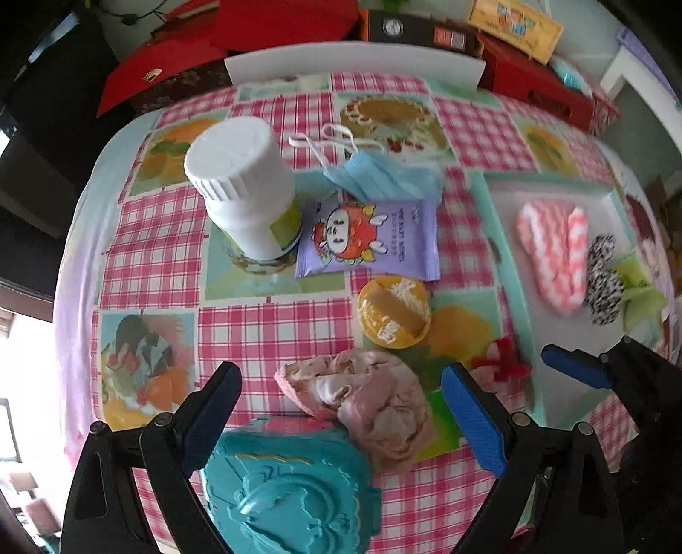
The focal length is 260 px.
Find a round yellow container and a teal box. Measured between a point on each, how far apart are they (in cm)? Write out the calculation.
Round yellow container: pixel (394, 310), depth ≈ 17.0 cm
Teal box: pixel (290, 486), depth ≈ 8.4 cm
Offset across the image ≈ 8.8 cm
Depth offset = 17.0 - 8.4 = 8.6 cm
Distance = √(offset across the image² + depth offset²) = √(8.8² + 8.6²) = 12.3 cm
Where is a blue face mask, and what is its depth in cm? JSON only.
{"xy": [383, 174], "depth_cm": 19.4}
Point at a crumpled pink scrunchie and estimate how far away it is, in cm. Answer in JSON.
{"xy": [371, 404], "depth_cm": 12.7}
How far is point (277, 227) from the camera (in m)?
0.155
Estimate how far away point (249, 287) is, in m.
0.195
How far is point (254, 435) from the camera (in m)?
0.100
